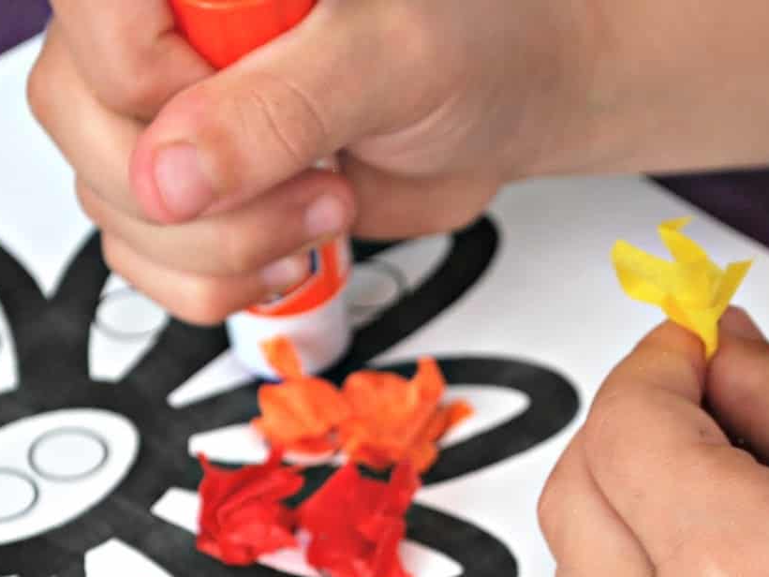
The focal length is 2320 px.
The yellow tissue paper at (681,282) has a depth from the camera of 44.5 centimeters.
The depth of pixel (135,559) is 48.0 centimeters.
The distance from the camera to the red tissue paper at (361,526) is 47.7 centimeters.
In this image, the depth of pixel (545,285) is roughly 53.0 centimeters.
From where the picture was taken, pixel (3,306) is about 53.3 centimeters away.
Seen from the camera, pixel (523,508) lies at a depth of 48.7 centimeters.
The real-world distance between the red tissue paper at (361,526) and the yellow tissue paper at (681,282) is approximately 8.4 centimeters.
